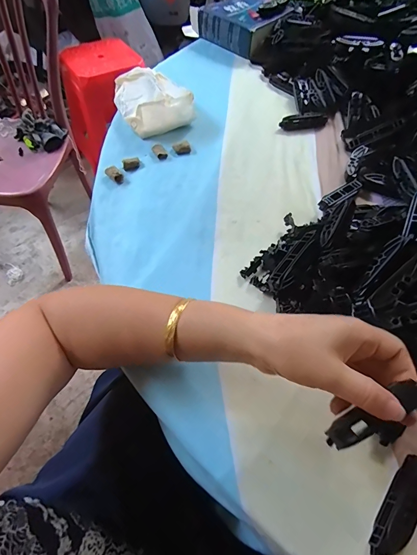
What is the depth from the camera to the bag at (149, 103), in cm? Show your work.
Edges: (114, 102), (193, 102)
Real size across the line of sight ≈ 12.7 cm
Size in pixels = 193 - 114 = 79 px
Focal length ≈ 330 px
Distance from the camera = focal length · real size / size in pixels = 330 · 12.7 / 79 = 53.1 cm
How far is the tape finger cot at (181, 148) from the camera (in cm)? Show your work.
Edges: (172, 148), (191, 148)
Real size across the line of sight ≈ 2.7 cm
Size in pixels = 191 - 172 = 19 px
Distance from the camera = focal length · real size / size in pixels = 330 · 2.7 / 19 = 46.9 cm
